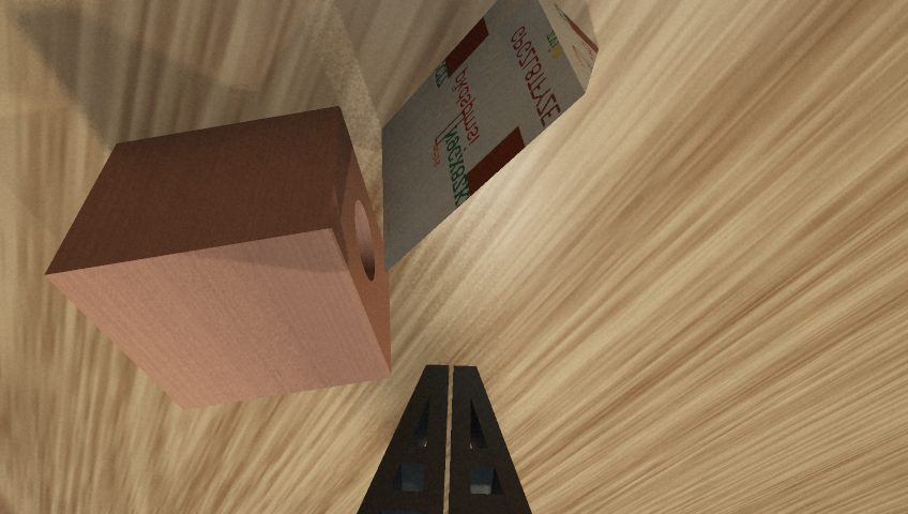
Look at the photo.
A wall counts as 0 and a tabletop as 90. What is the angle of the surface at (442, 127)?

Approx. 0°.

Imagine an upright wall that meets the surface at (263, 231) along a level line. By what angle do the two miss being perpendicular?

Approx. 90°.

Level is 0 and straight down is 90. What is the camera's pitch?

Approx. 43°.

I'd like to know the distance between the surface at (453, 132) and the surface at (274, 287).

Approx. 5.5 cm.

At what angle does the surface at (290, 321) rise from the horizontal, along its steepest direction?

Approx. 0°.

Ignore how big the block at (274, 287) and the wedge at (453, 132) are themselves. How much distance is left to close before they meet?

Approx. 0.9 cm.

